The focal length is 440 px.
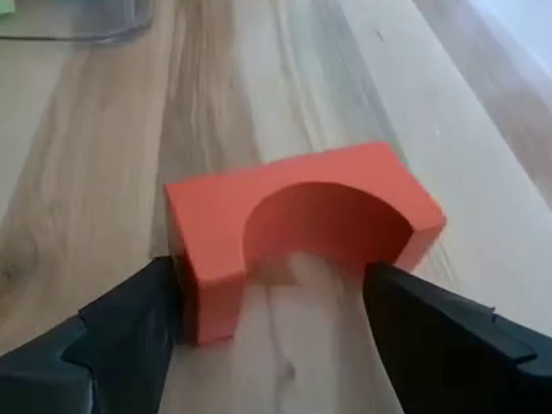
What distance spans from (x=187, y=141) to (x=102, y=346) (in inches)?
4.08

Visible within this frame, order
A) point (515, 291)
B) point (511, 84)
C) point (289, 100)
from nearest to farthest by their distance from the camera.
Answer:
1. point (515, 291)
2. point (289, 100)
3. point (511, 84)

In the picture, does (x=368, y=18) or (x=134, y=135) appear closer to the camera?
(x=134, y=135)

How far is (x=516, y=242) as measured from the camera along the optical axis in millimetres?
146

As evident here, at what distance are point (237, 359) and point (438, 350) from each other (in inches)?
1.94

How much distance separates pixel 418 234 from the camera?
0.105 meters

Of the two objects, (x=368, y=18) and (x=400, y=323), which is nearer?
(x=400, y=323)

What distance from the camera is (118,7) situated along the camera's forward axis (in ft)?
0.679

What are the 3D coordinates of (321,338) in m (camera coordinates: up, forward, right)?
(-0.034, 0.115, 0.011)

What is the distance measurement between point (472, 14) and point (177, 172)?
20.4cm

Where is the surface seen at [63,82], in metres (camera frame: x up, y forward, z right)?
(0.050, 0.167, -0.086)

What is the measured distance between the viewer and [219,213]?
0.097 meters

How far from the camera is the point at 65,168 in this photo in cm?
13.8

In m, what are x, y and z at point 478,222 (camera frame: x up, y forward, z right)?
(-0.005, 0.149, 0.066)

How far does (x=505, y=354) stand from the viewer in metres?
0.065

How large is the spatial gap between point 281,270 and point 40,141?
3.74 inches

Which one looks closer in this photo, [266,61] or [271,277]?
[271,277]

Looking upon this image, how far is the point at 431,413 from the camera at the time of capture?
81mm

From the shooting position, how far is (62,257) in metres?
0.118

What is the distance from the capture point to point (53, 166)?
138 millimetres

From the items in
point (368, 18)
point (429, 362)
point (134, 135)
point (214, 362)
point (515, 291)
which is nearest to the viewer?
point (429, 362)

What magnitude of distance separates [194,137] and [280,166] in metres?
0.059

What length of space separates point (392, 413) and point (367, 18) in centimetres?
19.9
